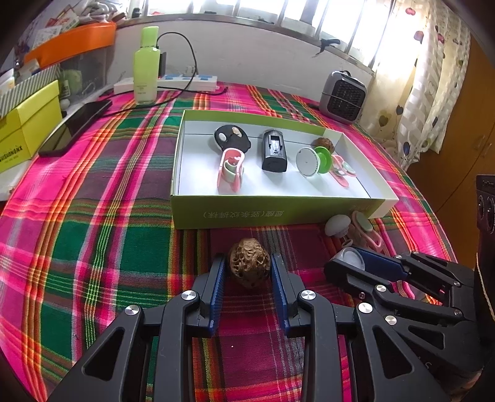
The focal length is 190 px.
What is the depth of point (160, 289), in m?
0.107
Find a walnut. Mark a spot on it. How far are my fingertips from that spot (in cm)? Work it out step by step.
Where the fingertips would meet: pixel (247, 259), depth ≈ 13.1 cm
Walnut: pixel (249, 262), depth ≈ 10.4 cm
Forward = object depth - fingertip depth = 10.4 - 13.1 = -2.7 cm
Right of the fingertips ≈ 0.1 cm
Down from the fingertips ≈ -0.6 cm
Distance = √(forward² + right² + down²) = √((-2.7)² + 0.1² + (-0.6)²) = 2.8 cm
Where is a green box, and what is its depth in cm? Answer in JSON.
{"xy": [278, 213], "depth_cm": 14.2}
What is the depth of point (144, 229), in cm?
13.0
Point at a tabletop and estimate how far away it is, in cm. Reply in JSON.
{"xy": [93, 234], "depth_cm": 11.5}
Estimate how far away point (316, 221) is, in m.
0.165
